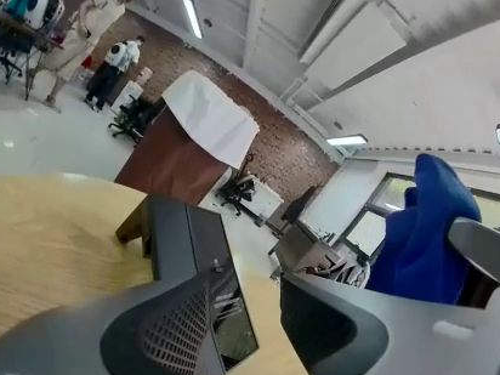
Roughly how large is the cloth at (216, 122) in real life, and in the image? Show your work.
Real size ≈ 43.6 cm
Edge pixels: (171, 84), (248, 149)
Size in pixels = √((248 − 171)² + (149 − 84)²) = 101 px
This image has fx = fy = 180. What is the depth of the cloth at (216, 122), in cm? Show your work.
Depth = focal length × real size ÷ size in pixels = 180 × 43.6 ÷ 101 = 77.7 cm
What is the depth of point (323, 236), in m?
2.460
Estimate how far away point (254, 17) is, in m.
2.183
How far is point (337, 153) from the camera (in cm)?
442.5
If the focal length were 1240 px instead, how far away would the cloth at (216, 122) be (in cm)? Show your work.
Depth = focal length × real size ÷ size in pixels = 1240 × 43.6 ÷ 101 = 535.3 cm
